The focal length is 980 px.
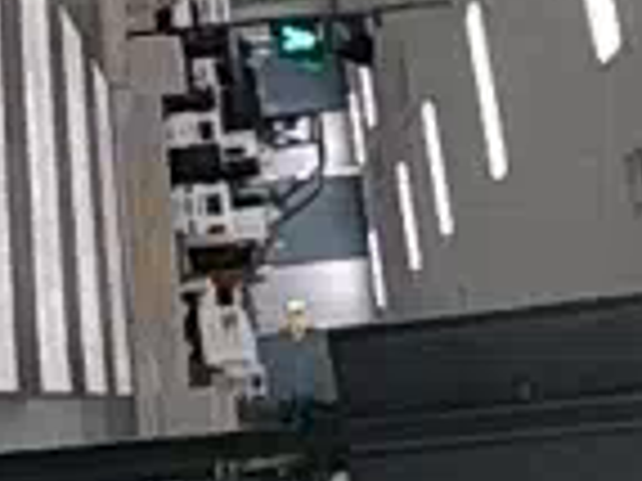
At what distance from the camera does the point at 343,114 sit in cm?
842.4

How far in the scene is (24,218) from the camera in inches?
162.11

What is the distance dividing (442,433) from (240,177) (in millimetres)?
6890

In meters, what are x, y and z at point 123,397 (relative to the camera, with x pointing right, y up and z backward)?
(-1.268, -1.003, -6.175)

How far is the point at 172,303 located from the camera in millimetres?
7507

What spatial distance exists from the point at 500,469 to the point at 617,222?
11.107ft

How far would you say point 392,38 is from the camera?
755.4 cm

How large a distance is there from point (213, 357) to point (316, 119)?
239.1cm

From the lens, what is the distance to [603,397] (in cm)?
168.9

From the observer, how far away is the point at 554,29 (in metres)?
5.416

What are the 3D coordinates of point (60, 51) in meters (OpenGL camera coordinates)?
(-1.444, 1.048, -5.220)

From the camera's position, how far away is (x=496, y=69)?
6614mm

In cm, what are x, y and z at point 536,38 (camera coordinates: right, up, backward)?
(117.1, 114.1, -571.6)

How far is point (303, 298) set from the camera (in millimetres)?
8582

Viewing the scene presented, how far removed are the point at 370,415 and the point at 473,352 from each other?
0.223 meters

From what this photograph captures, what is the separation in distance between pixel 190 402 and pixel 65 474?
5.668 m

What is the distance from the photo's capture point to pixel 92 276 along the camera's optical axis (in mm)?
5455
